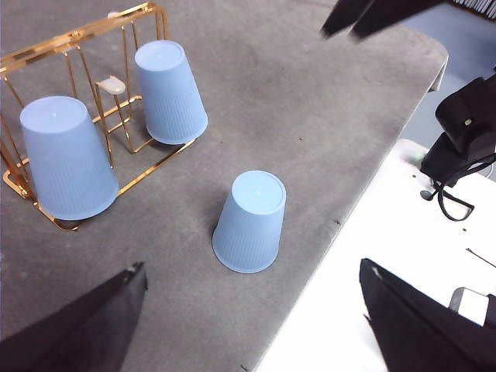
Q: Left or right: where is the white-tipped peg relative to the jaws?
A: left
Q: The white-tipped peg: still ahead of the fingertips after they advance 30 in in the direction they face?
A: no
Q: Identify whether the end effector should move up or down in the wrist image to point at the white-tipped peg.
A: Needs to go up.
